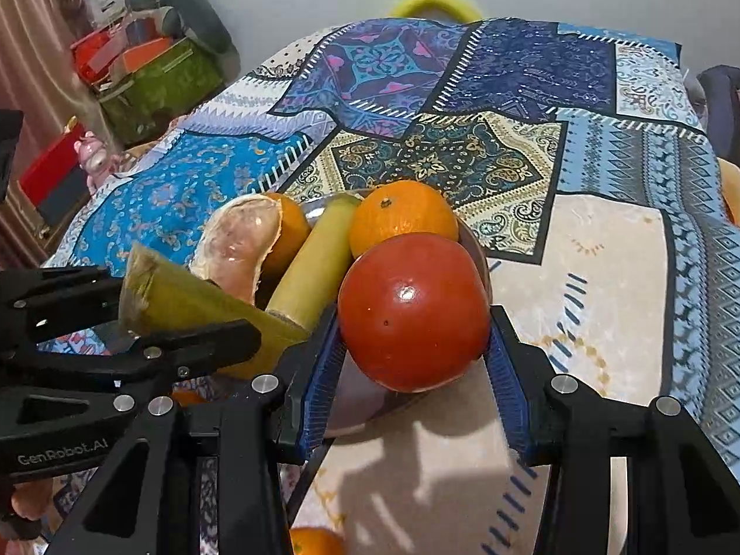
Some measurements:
Distance from the patchwork cloth at pixel 559,137 to the orange at pixel 397,208?
[A] 141mm
[B] 204mm
Answer:
[B] 204mm
Quick check: width of the red tomato?
[A] 43mm
[B] 14mm
[C] 25mm
[D] 8mm
Answer:
[A] 43mm
How far is the orange at pixel 397,208 from me, looking through this camera?
[A] 402mm
[B] 106mm
[C] 55mm
[D] 207mm
Answer:
[D] 207mm
